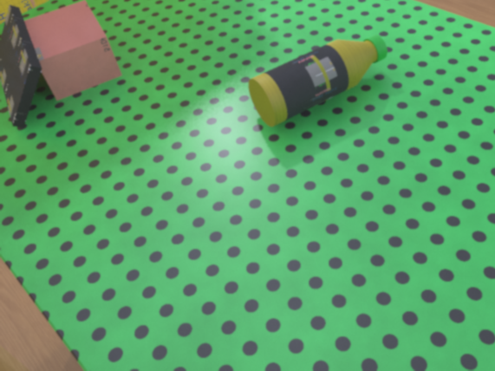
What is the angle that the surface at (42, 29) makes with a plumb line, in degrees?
90 deg
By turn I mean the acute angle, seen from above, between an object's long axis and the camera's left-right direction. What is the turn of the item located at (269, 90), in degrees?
29 deg
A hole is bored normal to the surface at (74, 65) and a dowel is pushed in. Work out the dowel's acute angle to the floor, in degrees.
0 deg
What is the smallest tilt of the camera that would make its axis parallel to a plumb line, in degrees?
42 deg
